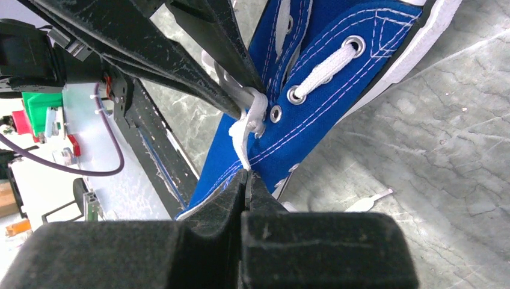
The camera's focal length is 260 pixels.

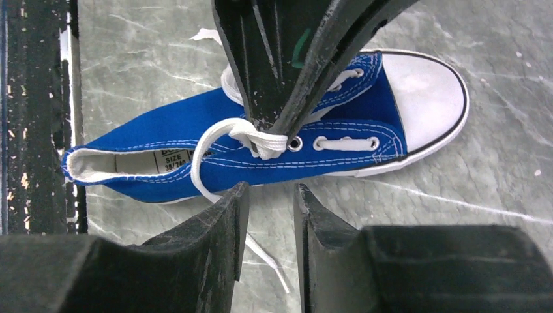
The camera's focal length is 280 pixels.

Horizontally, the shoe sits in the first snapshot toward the right.
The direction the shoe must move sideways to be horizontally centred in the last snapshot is right.
